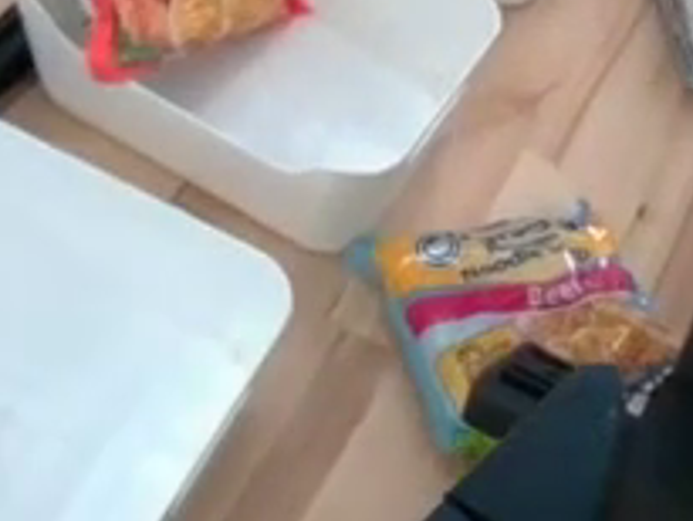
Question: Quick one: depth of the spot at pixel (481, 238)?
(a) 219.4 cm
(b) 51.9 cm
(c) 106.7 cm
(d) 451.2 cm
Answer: (b)

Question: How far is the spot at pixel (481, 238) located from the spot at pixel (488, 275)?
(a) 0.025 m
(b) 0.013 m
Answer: (a)

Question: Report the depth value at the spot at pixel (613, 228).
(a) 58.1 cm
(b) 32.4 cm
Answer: (a)

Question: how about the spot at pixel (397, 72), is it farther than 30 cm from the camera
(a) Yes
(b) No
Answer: (a)

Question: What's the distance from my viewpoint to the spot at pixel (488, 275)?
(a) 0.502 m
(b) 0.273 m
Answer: (a)

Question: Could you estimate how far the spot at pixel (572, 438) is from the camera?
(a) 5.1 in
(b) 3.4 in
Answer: (b)

